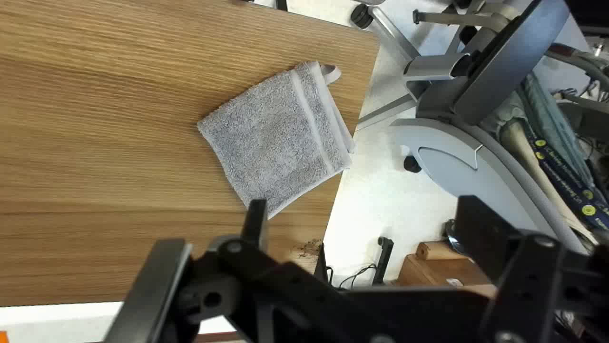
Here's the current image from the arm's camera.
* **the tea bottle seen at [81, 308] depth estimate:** No tea bottle in this image.
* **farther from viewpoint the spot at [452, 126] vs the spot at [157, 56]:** The spot at [452, 126].
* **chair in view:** Yes.
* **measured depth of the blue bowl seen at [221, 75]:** Not visible.
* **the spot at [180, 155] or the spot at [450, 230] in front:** The spot at [180, 155].
